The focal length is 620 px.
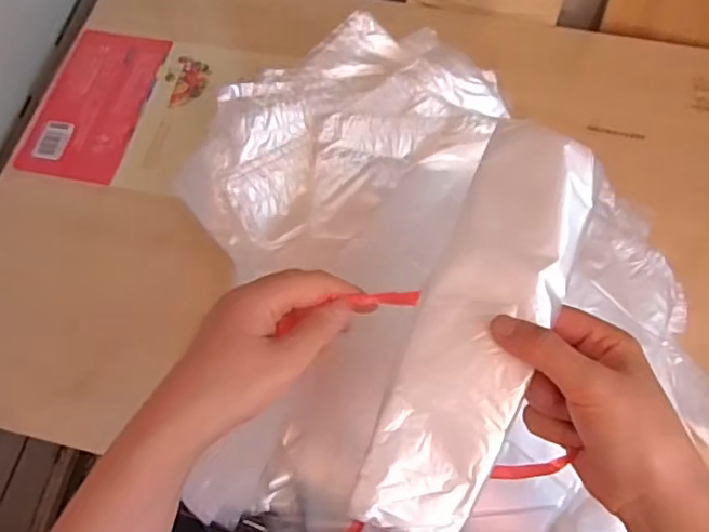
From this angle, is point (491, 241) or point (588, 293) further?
point (588, 293)

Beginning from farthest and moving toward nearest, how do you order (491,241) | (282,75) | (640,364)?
(282,75) → (491,241) → (640,364)

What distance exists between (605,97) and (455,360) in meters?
0.41

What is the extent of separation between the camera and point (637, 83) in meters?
0.63

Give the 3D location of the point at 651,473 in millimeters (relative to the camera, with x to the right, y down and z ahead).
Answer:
(140, 98, 289)

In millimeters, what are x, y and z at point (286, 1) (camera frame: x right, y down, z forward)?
(-95, -371, 900)

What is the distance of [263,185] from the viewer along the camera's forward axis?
0.49 m

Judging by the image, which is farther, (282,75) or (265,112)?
(282,75)

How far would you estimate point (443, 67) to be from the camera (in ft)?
1.70

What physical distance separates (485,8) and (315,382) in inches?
17.21

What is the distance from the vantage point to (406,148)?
51.5 cm

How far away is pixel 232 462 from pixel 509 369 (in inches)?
8.78

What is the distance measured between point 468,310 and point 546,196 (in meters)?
0.08

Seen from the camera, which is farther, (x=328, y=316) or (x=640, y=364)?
(x=328, y=316)

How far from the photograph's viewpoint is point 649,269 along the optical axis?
481 mm

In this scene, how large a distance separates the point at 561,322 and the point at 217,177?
291 mm

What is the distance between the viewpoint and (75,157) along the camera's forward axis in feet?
1.97

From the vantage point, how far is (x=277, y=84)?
21.11 inches

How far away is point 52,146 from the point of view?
604 mm

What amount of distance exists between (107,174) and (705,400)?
21.52 inches

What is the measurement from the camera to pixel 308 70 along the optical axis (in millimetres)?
548

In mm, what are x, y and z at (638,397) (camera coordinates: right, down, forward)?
(141, 65, 306)

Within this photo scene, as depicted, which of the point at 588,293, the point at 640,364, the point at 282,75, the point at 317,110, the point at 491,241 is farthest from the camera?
the point at 282,75
